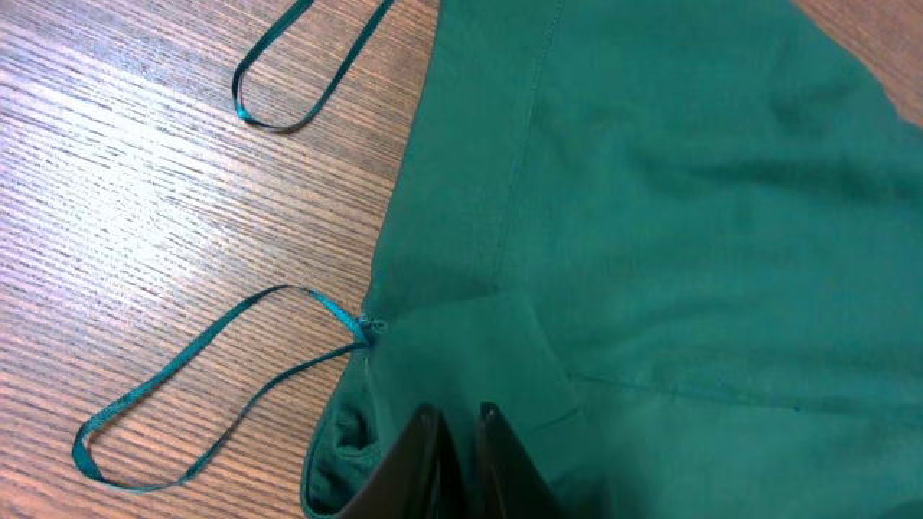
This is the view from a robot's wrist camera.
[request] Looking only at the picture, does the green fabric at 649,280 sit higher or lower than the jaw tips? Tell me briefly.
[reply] In the picture, the green fabric at 649,280 appears higher than the jaw tips.
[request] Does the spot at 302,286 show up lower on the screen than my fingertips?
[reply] No.
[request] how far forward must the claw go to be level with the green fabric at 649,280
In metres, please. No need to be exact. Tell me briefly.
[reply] About 0.08 m along the axis.
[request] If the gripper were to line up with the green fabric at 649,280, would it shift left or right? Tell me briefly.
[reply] Easy: right.
